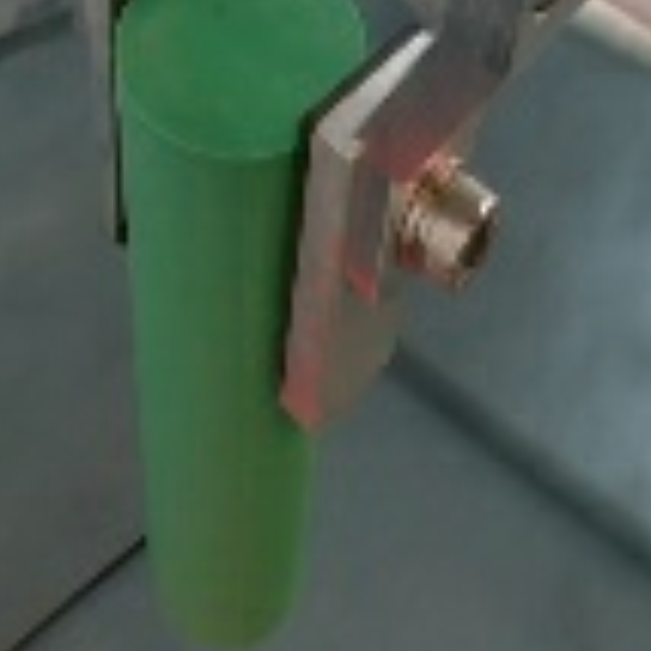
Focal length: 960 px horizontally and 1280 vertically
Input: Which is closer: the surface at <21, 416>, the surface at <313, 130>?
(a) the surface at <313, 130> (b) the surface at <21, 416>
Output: (a)
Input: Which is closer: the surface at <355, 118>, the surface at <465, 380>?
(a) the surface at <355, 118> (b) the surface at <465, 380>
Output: (a)
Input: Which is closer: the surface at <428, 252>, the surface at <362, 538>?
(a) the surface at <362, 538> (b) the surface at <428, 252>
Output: (b)
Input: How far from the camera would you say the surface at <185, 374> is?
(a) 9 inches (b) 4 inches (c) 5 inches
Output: (c)
